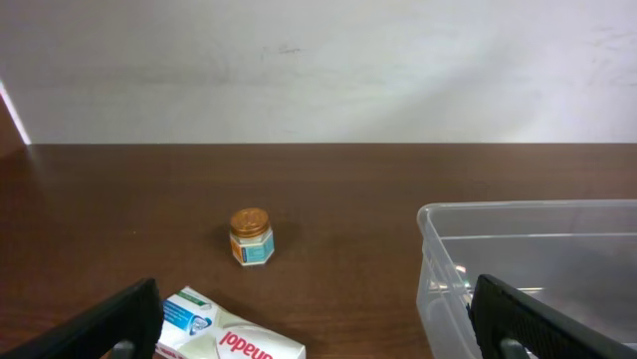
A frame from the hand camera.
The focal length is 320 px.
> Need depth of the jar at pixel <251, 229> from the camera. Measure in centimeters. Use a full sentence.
From the lens, the jar at pixel <251, 229> is about 32.4 cm away.
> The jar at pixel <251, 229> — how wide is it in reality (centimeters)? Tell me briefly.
In reality, the jar at pixel <251, 229> is 4.4 cm wide.
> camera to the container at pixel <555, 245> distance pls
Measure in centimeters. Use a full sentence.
The distance between the lens and the container at pixel <555, 245> is 28.7 cm.
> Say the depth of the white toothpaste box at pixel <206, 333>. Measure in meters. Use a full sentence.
The white toothpaste box at pixel <206, 333> lies at roughly 0.238 m from the camera.
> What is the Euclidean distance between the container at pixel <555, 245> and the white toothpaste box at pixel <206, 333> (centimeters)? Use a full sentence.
The white toothpaste box at pixel <206, 333> lies at a distance from the container at pixel <555, 245> of about 30.5 cm.
